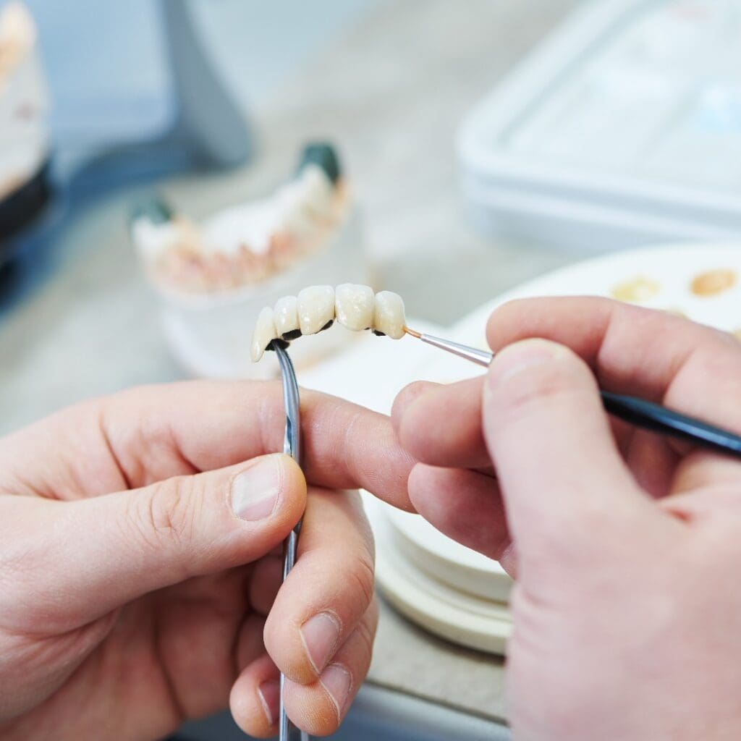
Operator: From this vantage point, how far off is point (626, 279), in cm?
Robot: Approximately 41.2 cm.
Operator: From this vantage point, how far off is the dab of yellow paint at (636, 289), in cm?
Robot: Approximately 40.7 cm.
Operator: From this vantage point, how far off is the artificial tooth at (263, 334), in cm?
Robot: Approximately 31.9 cm.
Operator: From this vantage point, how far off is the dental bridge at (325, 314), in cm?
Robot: Approximately 30.7 cm.
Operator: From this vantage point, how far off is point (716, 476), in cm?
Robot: Approximately 24.9 cm.
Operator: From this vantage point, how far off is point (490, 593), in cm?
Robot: Approximately 35.0 cm.
